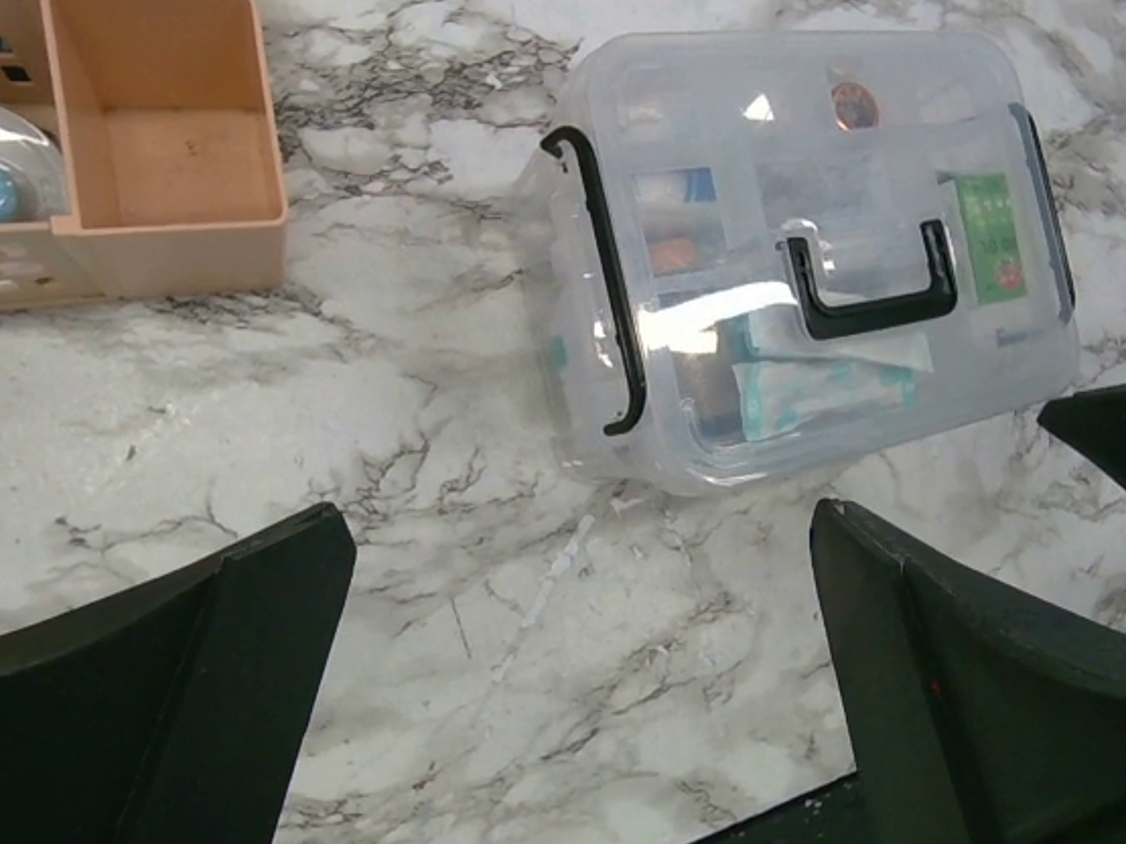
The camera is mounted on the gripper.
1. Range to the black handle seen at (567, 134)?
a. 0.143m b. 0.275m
b
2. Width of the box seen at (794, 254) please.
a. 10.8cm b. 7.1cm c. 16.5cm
c
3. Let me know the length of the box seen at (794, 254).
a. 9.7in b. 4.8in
a
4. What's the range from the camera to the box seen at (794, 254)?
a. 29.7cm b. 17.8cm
a
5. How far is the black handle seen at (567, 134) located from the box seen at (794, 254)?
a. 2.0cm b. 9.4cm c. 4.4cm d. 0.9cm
b
